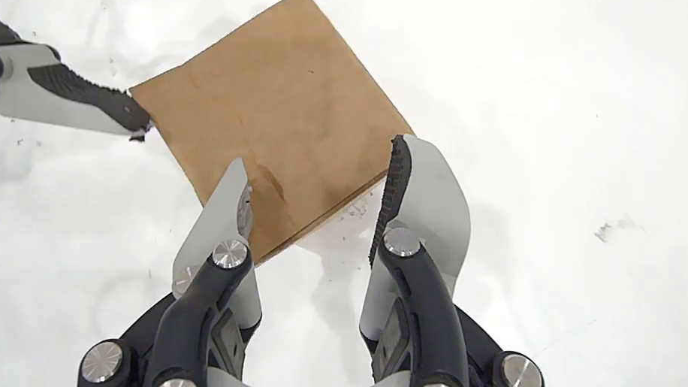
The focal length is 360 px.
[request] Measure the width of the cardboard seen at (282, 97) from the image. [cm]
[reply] Probably around 7.3 cm.
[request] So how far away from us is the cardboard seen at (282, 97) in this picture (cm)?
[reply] 12.9 cm, roughly.
